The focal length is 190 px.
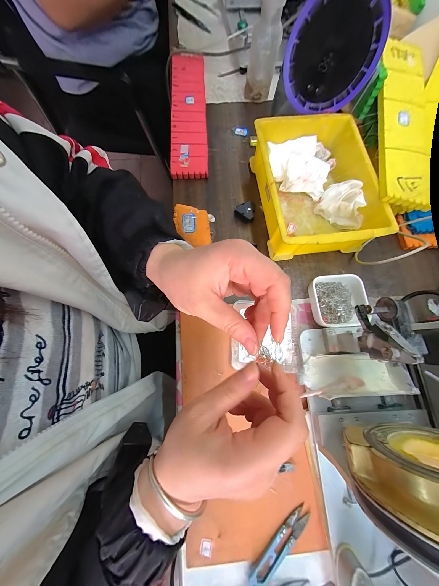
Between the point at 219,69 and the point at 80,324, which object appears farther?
the point at 219,69

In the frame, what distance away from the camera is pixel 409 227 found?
343 millimetres

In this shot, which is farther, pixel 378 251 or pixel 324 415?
pixel 378 251

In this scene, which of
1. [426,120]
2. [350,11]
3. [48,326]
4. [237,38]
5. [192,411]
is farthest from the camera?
[237,38]

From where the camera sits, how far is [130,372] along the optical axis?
0.296 meters

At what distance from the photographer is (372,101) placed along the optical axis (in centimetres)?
34.8

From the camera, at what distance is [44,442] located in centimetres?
14.9

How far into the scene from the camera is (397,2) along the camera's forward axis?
0.436m

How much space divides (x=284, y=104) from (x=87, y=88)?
578mm

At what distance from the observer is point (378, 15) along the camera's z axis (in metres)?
0.269

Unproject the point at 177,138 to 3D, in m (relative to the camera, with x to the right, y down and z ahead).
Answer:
(-0.087, -0.320, 0.391)

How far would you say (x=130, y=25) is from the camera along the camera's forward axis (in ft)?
1.825

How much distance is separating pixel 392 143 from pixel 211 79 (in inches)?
17.23

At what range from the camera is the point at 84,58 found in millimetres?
549

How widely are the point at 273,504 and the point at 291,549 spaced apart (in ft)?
0.167

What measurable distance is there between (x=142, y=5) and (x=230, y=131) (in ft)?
1.843

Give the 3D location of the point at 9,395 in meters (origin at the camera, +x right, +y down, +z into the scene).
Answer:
(-0.170, 0.083, 0.152)

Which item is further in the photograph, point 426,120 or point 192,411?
point 426,120

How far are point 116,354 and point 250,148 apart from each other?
0.475 meters

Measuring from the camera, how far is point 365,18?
0.275m

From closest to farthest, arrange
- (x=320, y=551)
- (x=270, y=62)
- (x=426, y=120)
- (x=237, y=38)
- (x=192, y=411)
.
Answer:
(x=192, y=411), (x=320, y=551), (x=426, y=120), (x=270, y=62), (x=237, y=38)

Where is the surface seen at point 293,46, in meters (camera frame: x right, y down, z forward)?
(0.128, -0.425, 0.325)

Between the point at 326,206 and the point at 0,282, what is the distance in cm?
42.9
